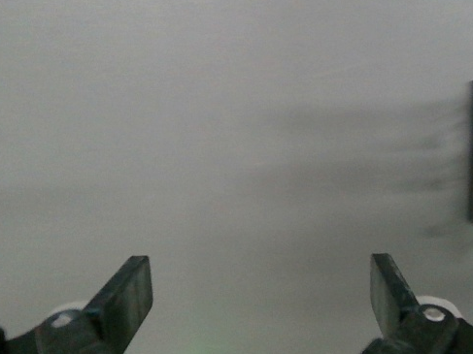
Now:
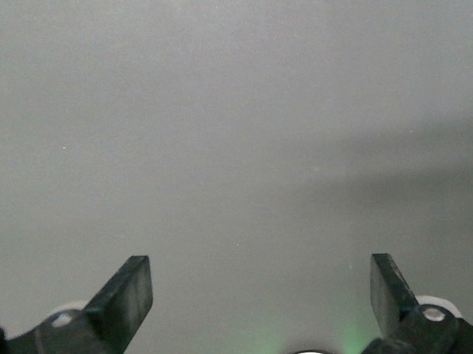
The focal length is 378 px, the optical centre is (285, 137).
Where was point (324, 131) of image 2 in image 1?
[157, 154]
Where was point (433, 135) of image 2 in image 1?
[280, 168]
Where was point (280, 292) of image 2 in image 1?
hidden
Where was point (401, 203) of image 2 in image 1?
[243, 238]
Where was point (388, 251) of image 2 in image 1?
[228, 287]
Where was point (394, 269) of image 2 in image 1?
on the gripper
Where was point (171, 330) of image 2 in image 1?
out of view
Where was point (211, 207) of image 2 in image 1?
[19, 230]
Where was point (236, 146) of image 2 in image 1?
[50, 164]
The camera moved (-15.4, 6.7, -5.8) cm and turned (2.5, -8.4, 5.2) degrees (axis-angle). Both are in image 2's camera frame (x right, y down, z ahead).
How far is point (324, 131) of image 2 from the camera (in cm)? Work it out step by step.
Same point in image 1: (157, 154)
Lens distortion: small
Without the rotation = (157, 154) rotated by (-2.5, 8.4, -5.2) degrees = (219, 178)
Shift in x = 219 - 324 = -105 px
Pixels from centre = 219 - 285 = -66 px
Depth = (focal length * move right - pixels from centre * move ahead) / shift = (378 * (-15.4) - (-66) * (-5.8)) / (-105) = (-5821.2 - 382.8) / (-105) = -6204 / (-105) = 59.1 cm
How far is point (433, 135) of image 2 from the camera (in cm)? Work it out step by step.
Same point in image 1: (280, 168)
Lens distortion: small
Without the rotation = (280, 168) rotated by (-2.5, 8.4, -5.2) degrees = (339, 183)
Shift in x = 339 - 433 = -94 px
Pixels from centre = 339 - 285 = 54 px
Depth = (focal length * move right - pixels from centre * move ahead) / shift = (378 * (-15.4) - 54 * (-5.8)) / (-94) = (-5821.2 - (-313.2)) / (-94) = -5508 / (-94) = 58.6 cm
